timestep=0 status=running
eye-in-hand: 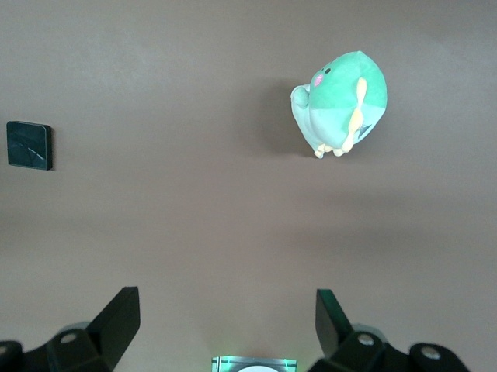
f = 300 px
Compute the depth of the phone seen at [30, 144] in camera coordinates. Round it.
approx. 56 centimeters
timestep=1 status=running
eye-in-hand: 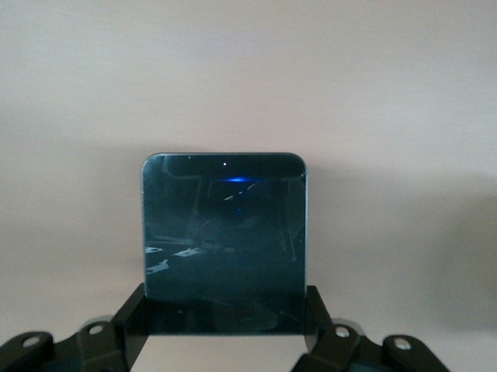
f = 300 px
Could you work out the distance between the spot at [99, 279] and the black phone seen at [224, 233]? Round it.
approx. 13 centimeters
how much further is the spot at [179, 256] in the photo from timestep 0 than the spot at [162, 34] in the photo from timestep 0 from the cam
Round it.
approx. 9 centimeters
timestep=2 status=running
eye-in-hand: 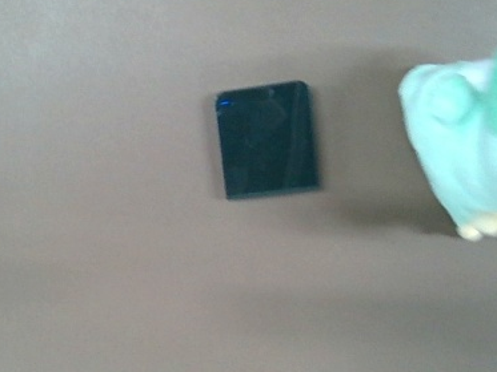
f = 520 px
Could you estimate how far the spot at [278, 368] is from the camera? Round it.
approx. 44 centimeters
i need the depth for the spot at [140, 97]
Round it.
approx. 40 centimeters
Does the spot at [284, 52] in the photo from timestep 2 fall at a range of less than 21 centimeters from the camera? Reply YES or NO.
NO
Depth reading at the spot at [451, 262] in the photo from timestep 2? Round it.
approx. 43 centimeters
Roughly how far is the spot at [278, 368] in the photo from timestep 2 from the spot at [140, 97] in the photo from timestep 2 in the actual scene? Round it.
approx. 26 centimeters
